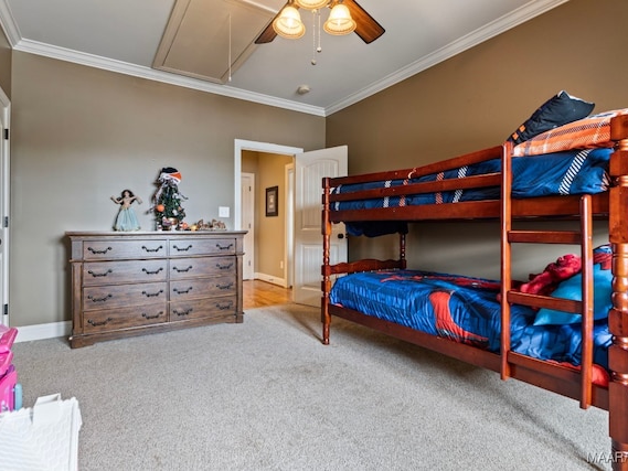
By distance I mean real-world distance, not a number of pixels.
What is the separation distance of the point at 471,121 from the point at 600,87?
0.86 metres

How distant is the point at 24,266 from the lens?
2852 mm

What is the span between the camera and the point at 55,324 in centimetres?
298

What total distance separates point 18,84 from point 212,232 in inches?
81.6

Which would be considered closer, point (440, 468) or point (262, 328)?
point (440, 468)

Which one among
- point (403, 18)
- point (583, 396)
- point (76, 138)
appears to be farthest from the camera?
point (76, 138)

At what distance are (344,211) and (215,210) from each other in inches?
69.6

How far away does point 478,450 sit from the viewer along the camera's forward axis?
4.81ft

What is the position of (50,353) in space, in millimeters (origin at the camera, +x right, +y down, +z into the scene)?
(-2072, 927, 2540)

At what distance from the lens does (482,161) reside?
1.72 m

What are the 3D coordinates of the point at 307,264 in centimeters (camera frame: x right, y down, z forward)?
(-9, 37, 424)

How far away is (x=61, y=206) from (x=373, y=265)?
2976 millimetres

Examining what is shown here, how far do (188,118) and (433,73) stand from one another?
8.43 feet

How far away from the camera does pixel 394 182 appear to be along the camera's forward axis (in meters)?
2.36

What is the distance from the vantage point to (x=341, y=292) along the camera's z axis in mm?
2685

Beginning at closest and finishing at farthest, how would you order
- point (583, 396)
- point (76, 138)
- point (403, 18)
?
point (583, 396)
point (403, 18)
point (76, 138)

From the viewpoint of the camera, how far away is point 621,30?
2.11 m

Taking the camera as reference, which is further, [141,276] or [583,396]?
[141,276]

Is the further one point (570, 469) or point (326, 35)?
point (326, 35)

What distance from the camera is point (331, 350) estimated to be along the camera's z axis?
267 cm

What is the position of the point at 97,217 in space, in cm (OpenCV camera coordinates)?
(-210, -17, 315)

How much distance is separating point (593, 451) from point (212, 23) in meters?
3.38

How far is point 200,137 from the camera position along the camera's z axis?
368cm
